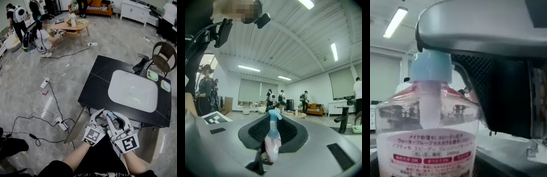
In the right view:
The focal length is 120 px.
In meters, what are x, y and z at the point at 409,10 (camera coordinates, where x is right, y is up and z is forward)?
(-0.980, 1.739, 2.341)

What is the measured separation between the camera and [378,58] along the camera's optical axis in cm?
351.2

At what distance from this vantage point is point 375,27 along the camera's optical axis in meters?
2.635

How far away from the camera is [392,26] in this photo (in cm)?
230.1

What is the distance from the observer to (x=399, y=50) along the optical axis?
3.888 meters

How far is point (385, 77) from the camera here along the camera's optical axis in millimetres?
3691

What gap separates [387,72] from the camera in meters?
3.745

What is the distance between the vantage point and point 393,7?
215.5 centimetres

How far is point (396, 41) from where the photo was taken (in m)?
3.595

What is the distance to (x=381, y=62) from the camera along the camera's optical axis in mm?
3598
